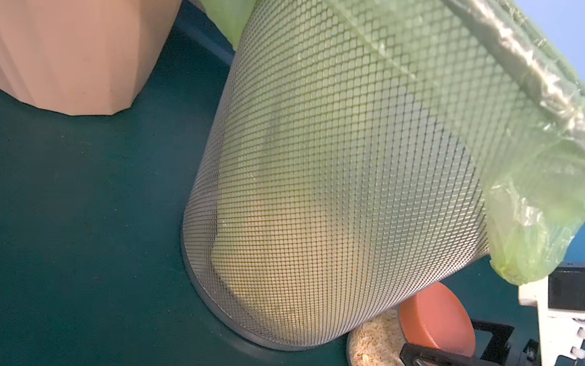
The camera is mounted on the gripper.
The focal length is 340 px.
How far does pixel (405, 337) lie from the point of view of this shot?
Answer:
approximately 27.4 cm
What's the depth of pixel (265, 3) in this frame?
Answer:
approximately 17.3 cm
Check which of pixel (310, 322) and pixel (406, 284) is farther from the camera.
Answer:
pixel (310, 322)
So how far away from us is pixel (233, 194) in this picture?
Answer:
approximately 22.9 cm
